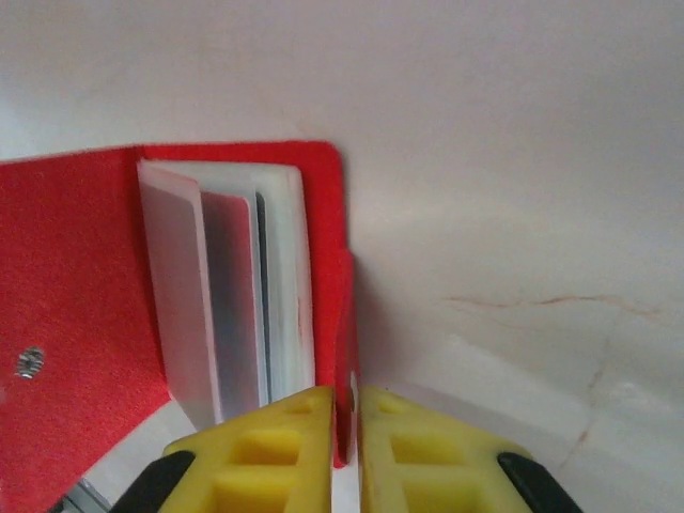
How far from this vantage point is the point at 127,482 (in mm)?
249

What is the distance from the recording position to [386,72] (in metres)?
0.102

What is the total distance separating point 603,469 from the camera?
98 millimetres

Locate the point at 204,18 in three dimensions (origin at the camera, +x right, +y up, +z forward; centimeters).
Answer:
(-4.1, 7.3, 12.8)

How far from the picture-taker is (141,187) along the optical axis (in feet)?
0.485

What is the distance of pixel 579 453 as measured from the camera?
100 mm

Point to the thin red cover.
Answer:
[75,267]

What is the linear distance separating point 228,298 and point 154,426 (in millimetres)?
121

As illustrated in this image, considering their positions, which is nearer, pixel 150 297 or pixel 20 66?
pixel 150 297

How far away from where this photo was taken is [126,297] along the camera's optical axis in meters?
0.154

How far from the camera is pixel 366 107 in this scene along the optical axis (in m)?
0.107

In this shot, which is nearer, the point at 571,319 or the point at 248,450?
the point at 248,450

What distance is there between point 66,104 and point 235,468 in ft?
0.604

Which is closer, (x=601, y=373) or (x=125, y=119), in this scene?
(x=601, y=373)

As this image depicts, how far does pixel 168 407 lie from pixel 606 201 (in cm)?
19.5

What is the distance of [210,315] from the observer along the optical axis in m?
0.140

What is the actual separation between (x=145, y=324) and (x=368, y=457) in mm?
128

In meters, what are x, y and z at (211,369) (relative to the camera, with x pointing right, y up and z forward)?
(-0.045, -0.039, 0.147)
